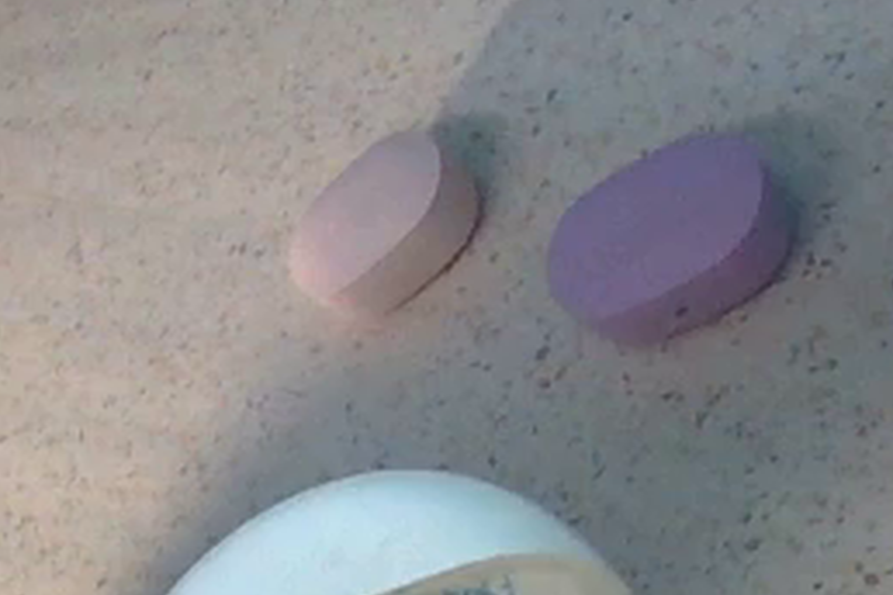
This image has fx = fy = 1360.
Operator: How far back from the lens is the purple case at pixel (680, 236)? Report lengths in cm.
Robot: I'd say 32.2 centimetres.
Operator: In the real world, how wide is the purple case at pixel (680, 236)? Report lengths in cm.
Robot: Somewhere near 5.7 centimetres.
